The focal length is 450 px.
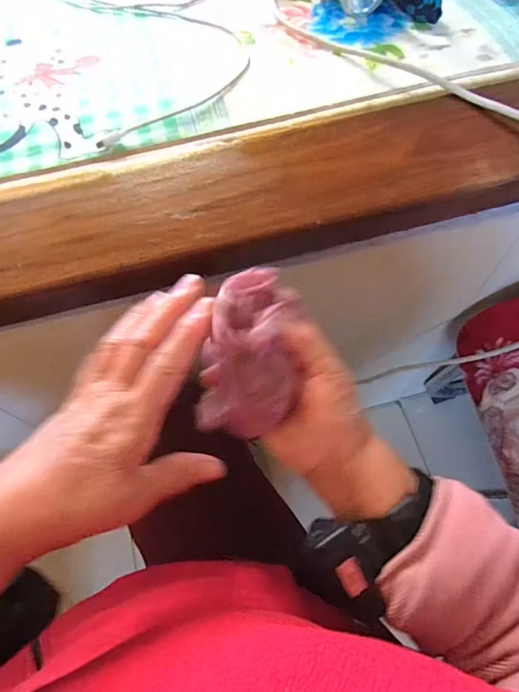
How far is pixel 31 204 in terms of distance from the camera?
1.219 feet

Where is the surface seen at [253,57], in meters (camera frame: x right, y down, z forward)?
(-0.006, -0.297, 0.456)

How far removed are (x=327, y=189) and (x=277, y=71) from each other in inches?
6.64

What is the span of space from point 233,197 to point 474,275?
330mm

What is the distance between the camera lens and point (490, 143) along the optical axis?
0.385 meters

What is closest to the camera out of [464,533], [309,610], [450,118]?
[464,533]

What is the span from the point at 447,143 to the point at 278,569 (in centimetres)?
39.5

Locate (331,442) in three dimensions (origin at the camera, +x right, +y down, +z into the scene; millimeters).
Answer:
(52, 69, 324)

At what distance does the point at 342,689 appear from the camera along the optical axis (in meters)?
0.211

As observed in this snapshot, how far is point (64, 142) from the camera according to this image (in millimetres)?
417

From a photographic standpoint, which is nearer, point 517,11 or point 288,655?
point 288,655

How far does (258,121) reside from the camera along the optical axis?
421 mm

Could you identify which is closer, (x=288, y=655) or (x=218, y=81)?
(x=288, y=655)

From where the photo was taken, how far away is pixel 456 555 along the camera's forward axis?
0.936ft

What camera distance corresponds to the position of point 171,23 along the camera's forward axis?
0.503 meters

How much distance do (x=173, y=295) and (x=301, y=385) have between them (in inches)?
4.35

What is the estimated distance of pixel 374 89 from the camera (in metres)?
0.428

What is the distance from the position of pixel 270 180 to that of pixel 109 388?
8.43 inches

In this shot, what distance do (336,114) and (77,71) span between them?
0.275 m

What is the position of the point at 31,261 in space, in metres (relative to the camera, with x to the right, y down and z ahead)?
(-0.173, -0.065, 0.350)

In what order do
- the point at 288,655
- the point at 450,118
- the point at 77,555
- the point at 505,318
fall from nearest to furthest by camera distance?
the point at 288,655
the point at 450,118
the point at 505,318
the point at 77,555

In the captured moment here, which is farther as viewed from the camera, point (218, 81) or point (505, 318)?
point (505, 318)

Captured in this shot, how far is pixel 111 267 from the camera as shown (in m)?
0.350
